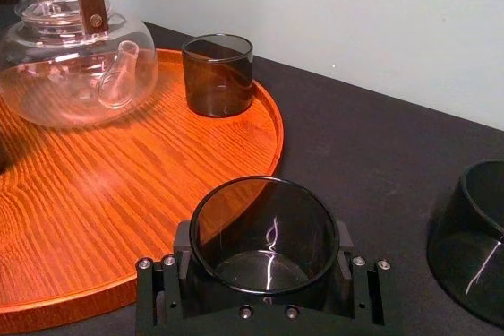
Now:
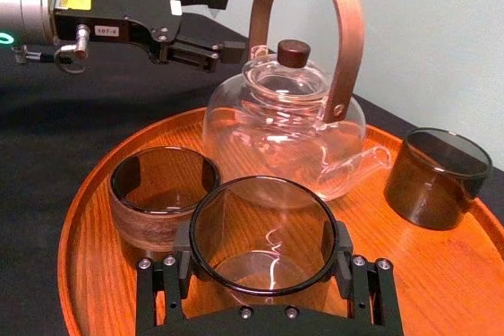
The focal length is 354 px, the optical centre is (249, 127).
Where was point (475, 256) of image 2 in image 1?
[253, 131]
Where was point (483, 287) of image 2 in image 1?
[253, 150]
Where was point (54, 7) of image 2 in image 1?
out of view
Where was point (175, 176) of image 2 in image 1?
out of view
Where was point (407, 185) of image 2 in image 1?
[194, 87]
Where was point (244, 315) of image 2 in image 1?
on the gripper
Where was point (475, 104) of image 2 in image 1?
[273, 19]
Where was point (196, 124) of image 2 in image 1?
hidden
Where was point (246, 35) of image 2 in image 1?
hidden
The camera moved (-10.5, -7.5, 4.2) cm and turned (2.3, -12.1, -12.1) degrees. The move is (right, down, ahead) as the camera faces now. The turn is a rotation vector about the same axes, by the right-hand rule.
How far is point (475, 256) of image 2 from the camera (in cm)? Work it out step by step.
In image 1: (253, 131)
Lens distortion: small
Corrected for the turn = (253, 131) rotated by (-2.3, 12.1, 12.1) degrees = (326, 154)
Parallax in x = 326 - 475 = -149 px
Pixels from centre = 326 - 249 = 77 px
Depth = (focal length * move right - pixels from centre * move ahead) / parallax = (354 * (-10.5) - 77 * 4.2) / (-149) = (-3717 - 323.4) / (-149) = -4040.4 / (-149) = 27.1 cm
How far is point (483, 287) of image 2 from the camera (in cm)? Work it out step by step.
In image 1: (253, 150)
Lens distortion: small
Corrected for the turn = (253, 150) rotated by (-2.3, 12.1, 12.1) degrees = (322, 173)
Parallax in x = 322 - 483 = -161 px
Pixels from centre = 322 - 249 = 73 px
Depth = (focal length * move right - pixels from centre * move ahead) / parallax = (354 * (-10.5) - 73 * 4.2) / (-161) = (-3717 - 306.6) / (-161) = -4023.6 / (-161) = 25.0 cm
